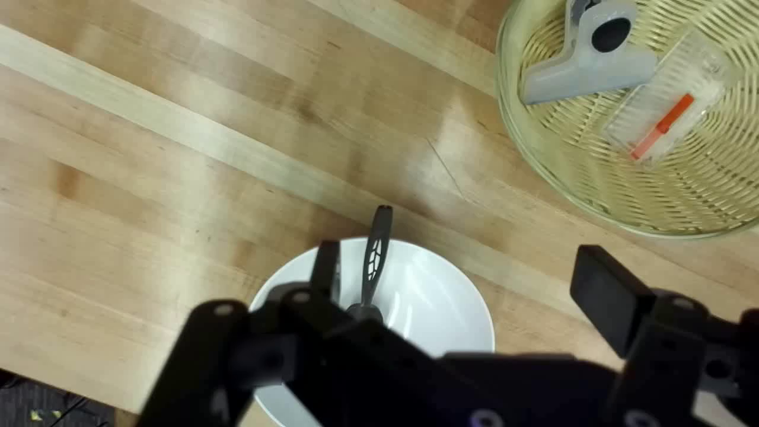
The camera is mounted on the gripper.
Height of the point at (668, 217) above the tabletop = 4.9 centimetres
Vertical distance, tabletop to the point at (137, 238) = 0.0 centimetres
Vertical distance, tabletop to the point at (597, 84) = 3.0 centimetres
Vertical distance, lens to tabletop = 32.7 centimetres
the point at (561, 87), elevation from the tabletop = 2.8 centimetres
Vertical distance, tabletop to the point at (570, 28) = 2.7 centimetres
